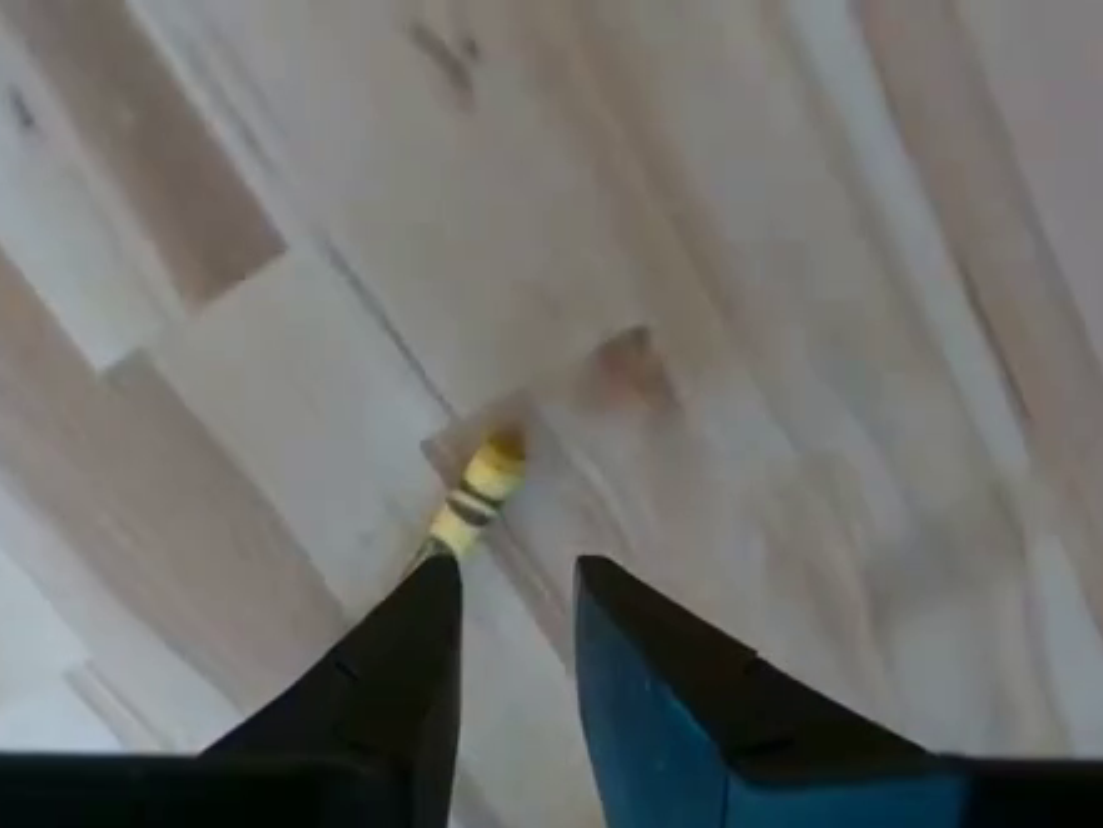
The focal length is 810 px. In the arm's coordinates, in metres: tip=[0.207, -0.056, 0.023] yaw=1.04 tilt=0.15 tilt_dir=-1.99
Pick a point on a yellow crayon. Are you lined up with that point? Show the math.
Yellow crayon: pixel (476, 491)
Where the gripper would land: (540, 488)
Gap right in the image ≈ -0.011 m
Gap up in the image ≈ 0.001 m
Image right, in the arm's axes = (cos(yaw), sin(yaw)) = (cos(1.04), sin(1.04)) = (0.506, 0.862)
Image up, in the arm's axes = (-sin(yaw), cos(yaw)) = (-0.862, 0.506)
Move = gap right * image right + gap up * image up = -0.011 * (0.506, 0.862) + 0.001 * (-0.862, 0.506) = (-0.006, -0.009) m
Target = tip + move = (0.207, -0.056) + (-0.006, -0.009) = (0.201, -0.065) m
Length of the move = sqrt((-0.006)^2 + (-0.009)^2) = 0.011 m
Lined up (within 0.02 m)? 0.011 < 0.02, so yes
